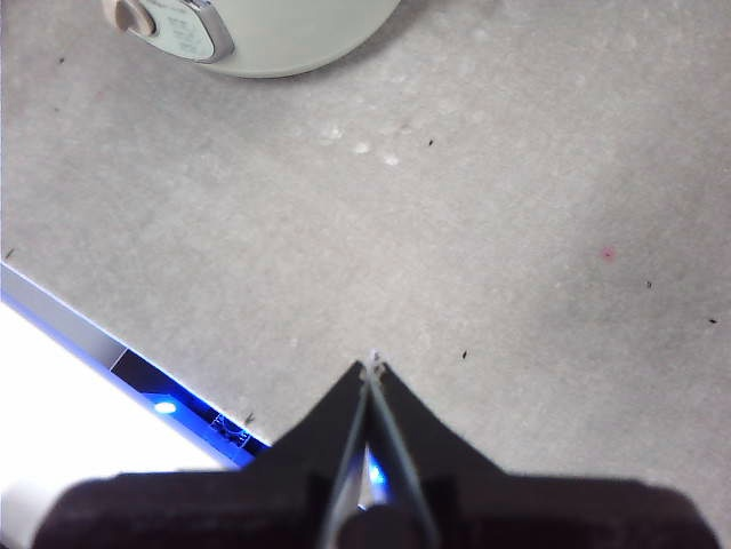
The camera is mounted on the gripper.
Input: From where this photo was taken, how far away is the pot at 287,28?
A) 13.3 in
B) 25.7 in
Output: A) 13.3 in
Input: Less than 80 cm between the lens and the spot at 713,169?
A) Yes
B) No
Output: A) Yes
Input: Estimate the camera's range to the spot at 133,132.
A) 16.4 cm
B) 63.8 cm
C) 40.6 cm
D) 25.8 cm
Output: C) 40.6 cm
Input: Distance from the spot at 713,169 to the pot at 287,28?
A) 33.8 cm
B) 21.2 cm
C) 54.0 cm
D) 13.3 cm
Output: A) 33.8 cm
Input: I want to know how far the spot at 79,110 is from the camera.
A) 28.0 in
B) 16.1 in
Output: B) 16.1 in
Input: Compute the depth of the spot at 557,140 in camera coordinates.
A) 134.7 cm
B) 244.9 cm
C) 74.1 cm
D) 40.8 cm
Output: D) 40.8 cm
